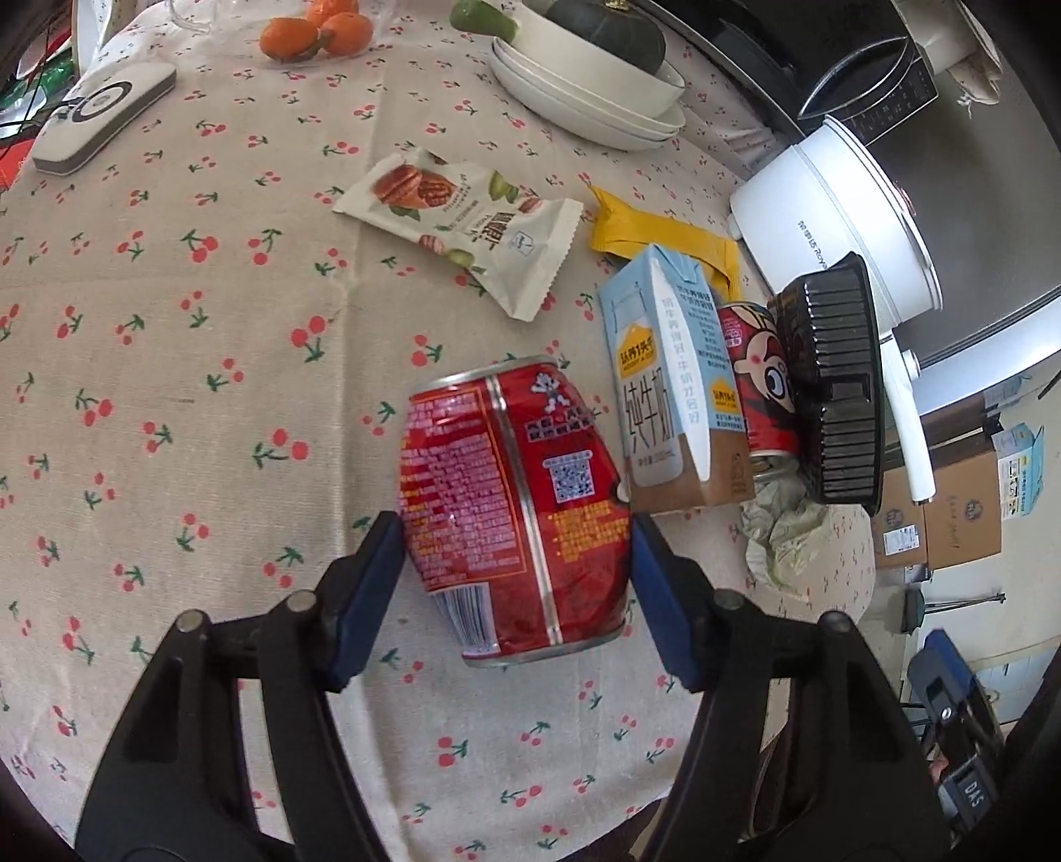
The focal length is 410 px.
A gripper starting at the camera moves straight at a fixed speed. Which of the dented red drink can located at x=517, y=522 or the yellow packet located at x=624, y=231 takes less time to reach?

The dented red drink can

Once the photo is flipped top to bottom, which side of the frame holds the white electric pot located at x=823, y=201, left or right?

Right

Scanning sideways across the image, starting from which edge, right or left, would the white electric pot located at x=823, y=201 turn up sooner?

Right

